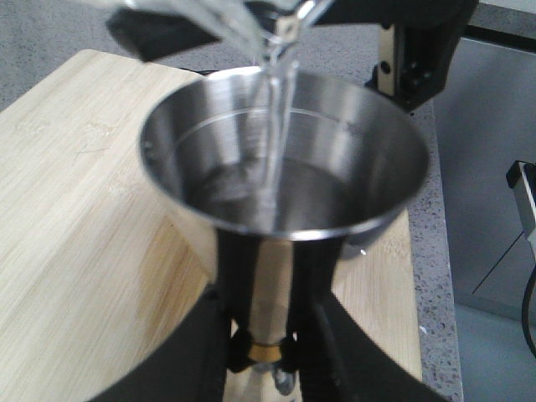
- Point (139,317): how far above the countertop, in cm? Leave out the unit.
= 1.7
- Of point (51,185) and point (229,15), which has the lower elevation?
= point (51,185)
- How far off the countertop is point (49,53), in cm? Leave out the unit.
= 0.0
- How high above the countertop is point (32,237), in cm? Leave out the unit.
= 1.7
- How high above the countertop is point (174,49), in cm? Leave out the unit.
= 15.5
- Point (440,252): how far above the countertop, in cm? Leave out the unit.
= 0.0
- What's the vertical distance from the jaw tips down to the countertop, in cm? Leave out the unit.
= 9.1
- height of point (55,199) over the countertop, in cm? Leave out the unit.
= 1.7
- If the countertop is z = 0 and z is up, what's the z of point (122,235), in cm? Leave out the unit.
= 1.7
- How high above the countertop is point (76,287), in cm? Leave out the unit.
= 1.7
